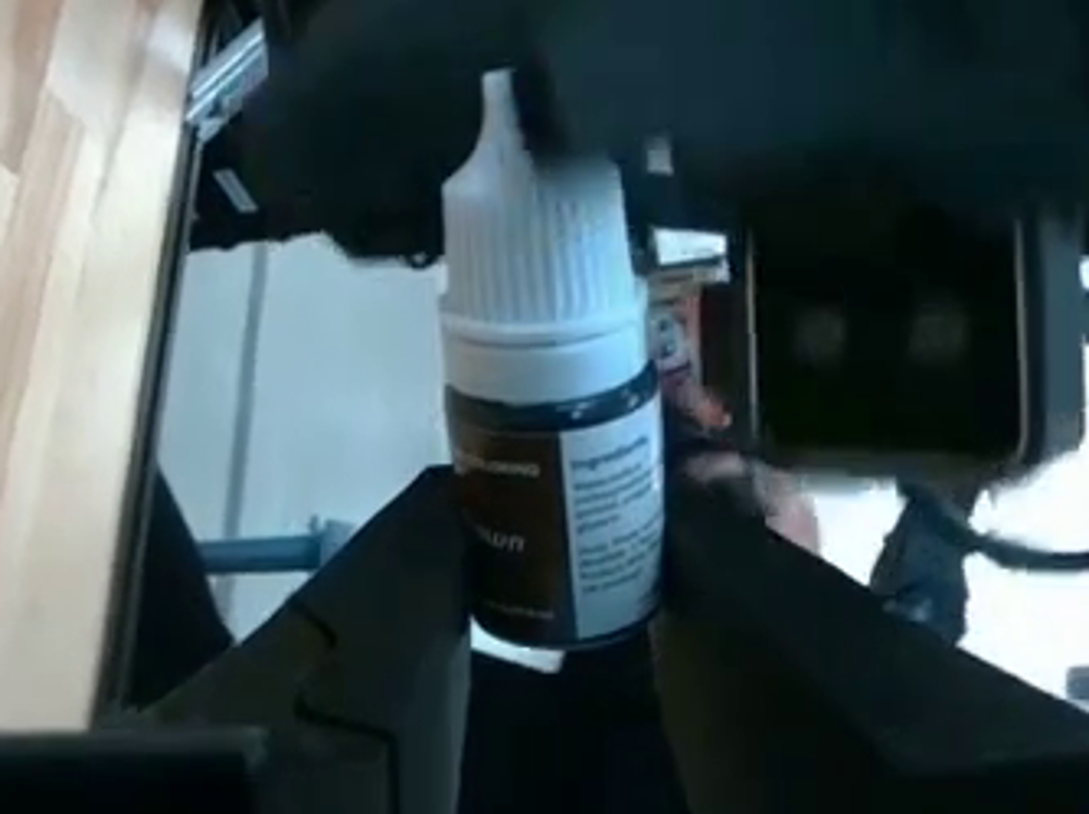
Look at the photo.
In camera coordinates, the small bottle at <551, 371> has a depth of 3 in.
